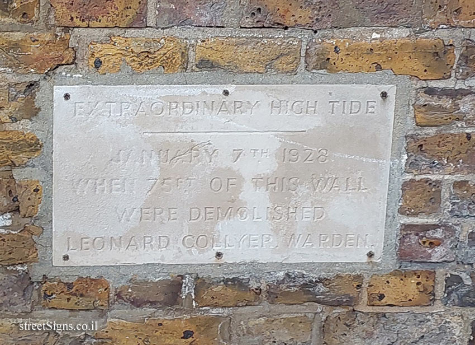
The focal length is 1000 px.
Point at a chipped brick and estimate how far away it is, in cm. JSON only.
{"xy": [315, 290], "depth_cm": 154.9}
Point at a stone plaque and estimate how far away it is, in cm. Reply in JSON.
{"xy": [220, 172], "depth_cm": 148.7}
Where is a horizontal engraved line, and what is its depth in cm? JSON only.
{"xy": [221, 132], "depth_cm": 147.2}
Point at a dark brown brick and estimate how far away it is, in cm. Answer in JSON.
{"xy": [382, 56], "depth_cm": 147.2}
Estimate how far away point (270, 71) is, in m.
1.466
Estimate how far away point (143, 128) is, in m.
1.460
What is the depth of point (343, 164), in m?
1.499
